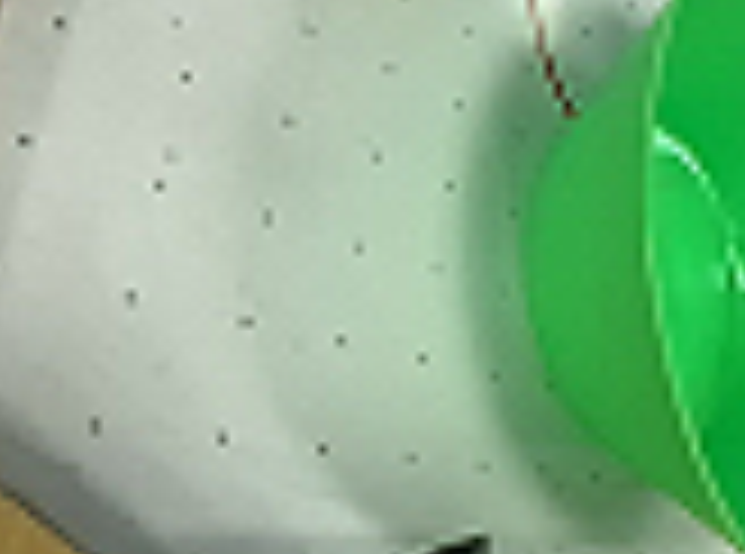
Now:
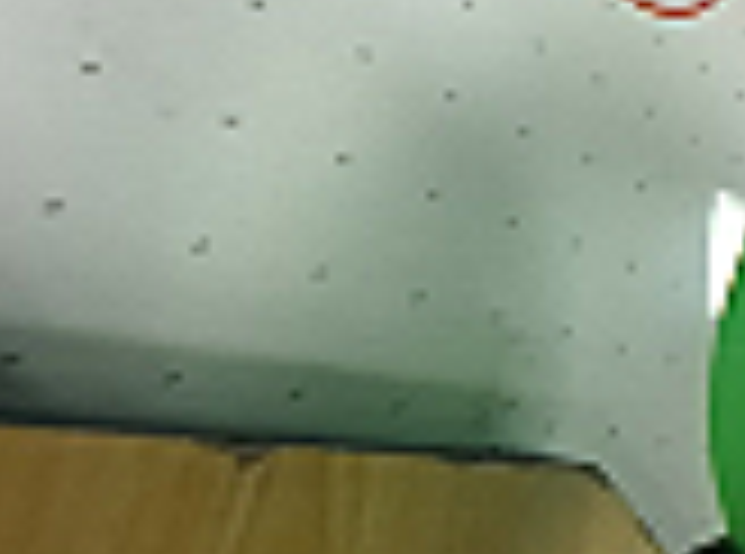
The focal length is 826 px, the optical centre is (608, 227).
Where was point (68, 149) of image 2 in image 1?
[229, 391]
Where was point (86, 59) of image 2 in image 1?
[240, 318]
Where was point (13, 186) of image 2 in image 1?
[194, 427]
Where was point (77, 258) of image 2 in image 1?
[238, 477]
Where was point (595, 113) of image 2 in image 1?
hidden
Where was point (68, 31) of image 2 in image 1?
[227, 299]
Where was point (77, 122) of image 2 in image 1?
[235, 369]
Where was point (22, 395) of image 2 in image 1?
out of view
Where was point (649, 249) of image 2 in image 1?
hidden
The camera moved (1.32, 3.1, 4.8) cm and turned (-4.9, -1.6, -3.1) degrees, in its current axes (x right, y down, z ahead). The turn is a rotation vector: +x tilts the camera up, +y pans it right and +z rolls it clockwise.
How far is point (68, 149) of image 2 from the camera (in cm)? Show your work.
Match in image 1: (229, 391)
Lens distortion: small
With the camera's turn undone = (229, 391) rotated by (4.9, 1.6, 3.1) degrees = (255, 298)
Shift in x = 255 - 68 = 187 px
Pixels from centre = 255 - 608 = -353 px
Depth = (focal length × move right - pixels from centre × move ahead) / shift = (826 × 1.32 - (-353) × 4.8) / 187 = (1090.32 - (-1694.4)) / 187 = 2784.72 / 187 = 14.9 cm
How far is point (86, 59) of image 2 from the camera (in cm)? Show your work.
Match in image 1: (240, 318)
Lens distortion: small
With the camera's turn undone = (240, 318) rotated by (4.9, 1.6, 3.1) degrees = (267, 227)
Shift in x = 267 - 86 = 181 px
Pixels from centre = 267 - 608 = -341 px
Depth = (focal length × move right - pixels from centre × move ahead) / shift = (826 × 1.32 - (-341) × 4.8) / 181 = (1090.32 - (-1636.8)) / 181 = 2727.12 / 181 = 15.1 cm
